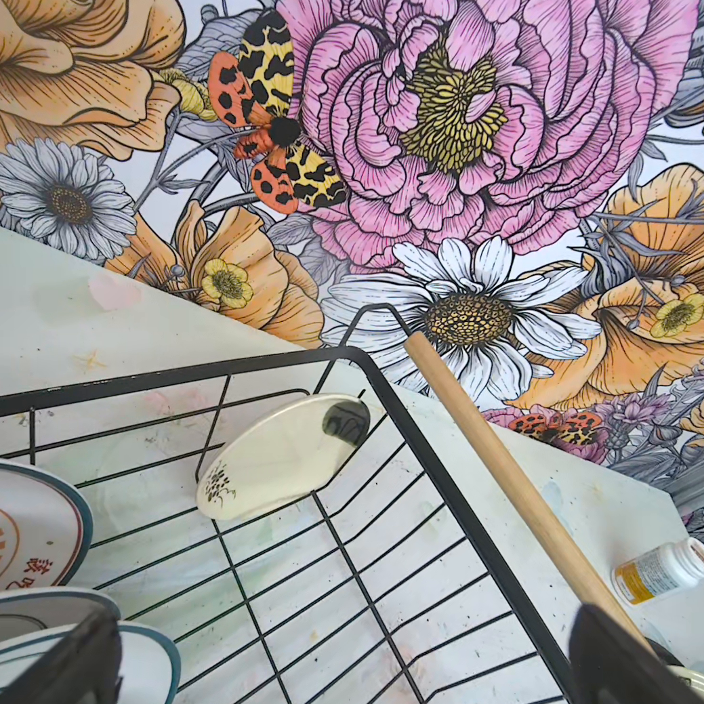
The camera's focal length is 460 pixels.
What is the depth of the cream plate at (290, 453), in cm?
35.1
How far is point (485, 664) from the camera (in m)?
0.435
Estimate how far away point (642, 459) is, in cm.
77.1
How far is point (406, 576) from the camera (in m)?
0.452
